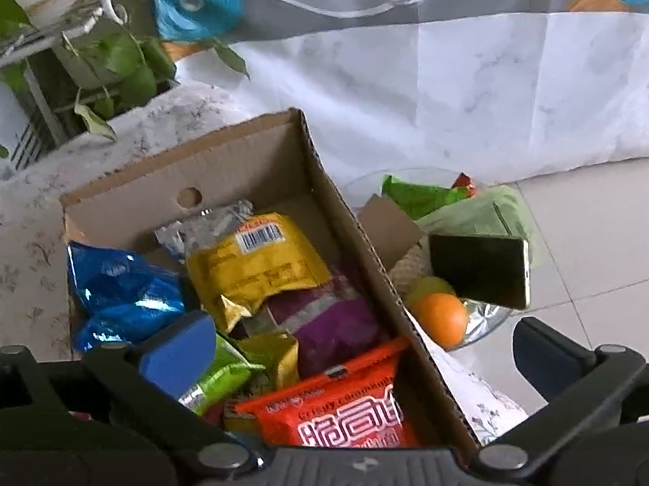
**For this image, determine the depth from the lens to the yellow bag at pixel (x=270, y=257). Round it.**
28 centimeters.

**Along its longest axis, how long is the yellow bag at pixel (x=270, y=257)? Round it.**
8 centimeters.

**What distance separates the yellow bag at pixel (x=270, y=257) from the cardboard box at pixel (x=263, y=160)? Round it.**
9 centimeters.

